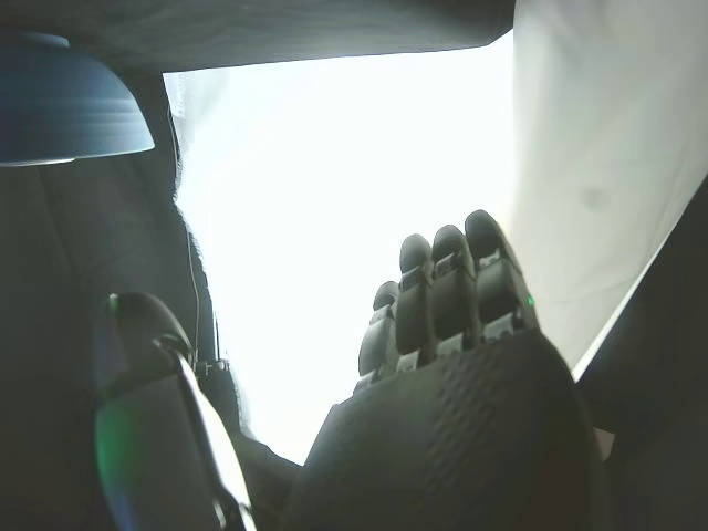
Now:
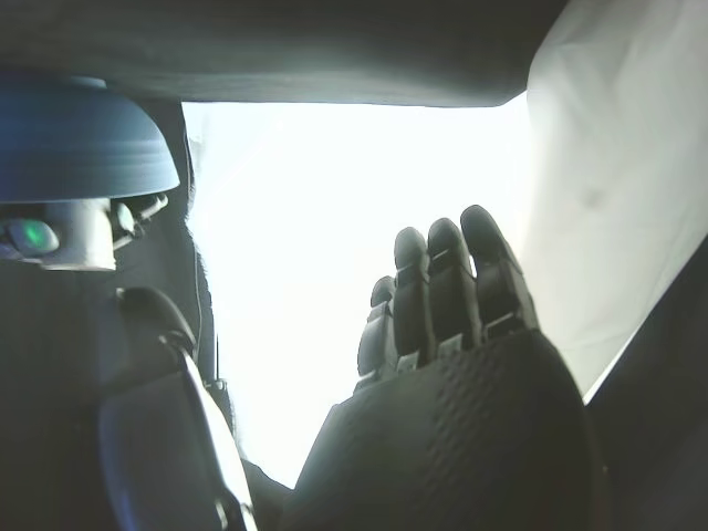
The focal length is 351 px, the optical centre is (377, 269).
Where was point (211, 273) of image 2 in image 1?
[205, 252]
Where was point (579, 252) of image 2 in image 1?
[574, 198]
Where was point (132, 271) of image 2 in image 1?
[125, 258]
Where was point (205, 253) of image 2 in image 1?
[196, 232]
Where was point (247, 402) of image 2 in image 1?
[250, 381]
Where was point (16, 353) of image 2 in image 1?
[16, 343]
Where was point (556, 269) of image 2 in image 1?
[551, 217]
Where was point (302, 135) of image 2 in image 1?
[284, 99]
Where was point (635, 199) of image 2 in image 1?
[632, 135]
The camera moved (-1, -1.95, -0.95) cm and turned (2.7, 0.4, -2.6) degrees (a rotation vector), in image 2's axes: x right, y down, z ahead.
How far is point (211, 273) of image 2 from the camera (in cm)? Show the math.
In image 1: (205, 252)
Lens distortion: small
Without the rotation = (205, 252) rotated by (-2.7, -0.4, 2.6) degrees = (203, 261)
Parallax in y = 261 − 273 = -12 px
Pixels from centre = 261 − 269 = -8 px
Depth = (focal length × move down − pixels from centre × move ahead) ÷ parallax = (351 × (-1.95) − (-8) × (-0.95)) ÷ (-12) = (-684.45 − 7.6) ÷ (-12) = -692.05 ÷ (-12) = 57.7 cm
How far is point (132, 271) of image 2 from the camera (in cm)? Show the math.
In image 1: (125, 258)
Lens distortion: too large to triangulate
Depth by eye ≈ 65.4 cm
